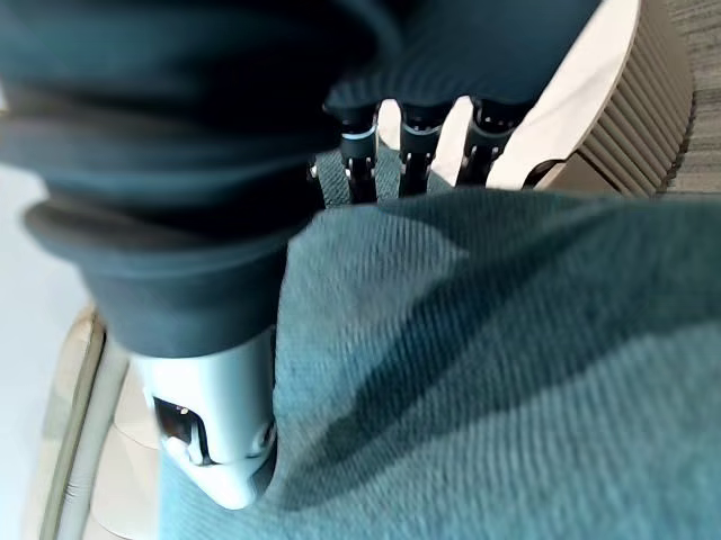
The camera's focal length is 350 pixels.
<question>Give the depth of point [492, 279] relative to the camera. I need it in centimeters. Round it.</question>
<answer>8 centimeters</answer>
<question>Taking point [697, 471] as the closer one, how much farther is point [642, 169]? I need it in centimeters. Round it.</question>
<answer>45 centimeters</answer>
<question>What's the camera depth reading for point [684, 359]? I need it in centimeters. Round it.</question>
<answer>6 centimeters</answer>
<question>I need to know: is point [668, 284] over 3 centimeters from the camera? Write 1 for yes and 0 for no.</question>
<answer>1</answer>
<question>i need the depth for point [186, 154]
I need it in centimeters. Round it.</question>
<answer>5 centimeters</answer>
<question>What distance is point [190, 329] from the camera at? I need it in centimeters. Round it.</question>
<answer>6 centimeters</answer>
